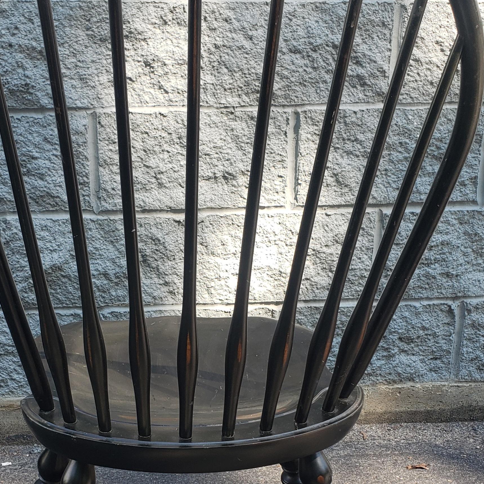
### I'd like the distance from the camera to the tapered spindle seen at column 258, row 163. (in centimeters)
86.1 centimeters

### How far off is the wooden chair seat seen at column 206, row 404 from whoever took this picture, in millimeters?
1110 millimeters

